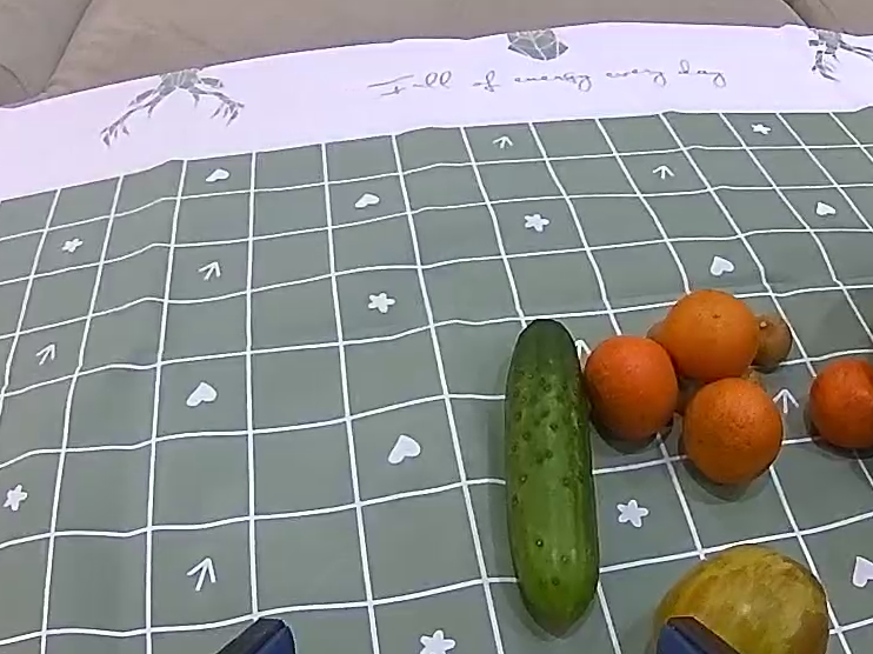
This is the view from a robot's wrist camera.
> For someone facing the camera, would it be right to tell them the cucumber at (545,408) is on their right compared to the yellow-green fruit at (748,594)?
yes
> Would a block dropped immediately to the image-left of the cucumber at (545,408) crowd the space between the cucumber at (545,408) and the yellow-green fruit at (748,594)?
no
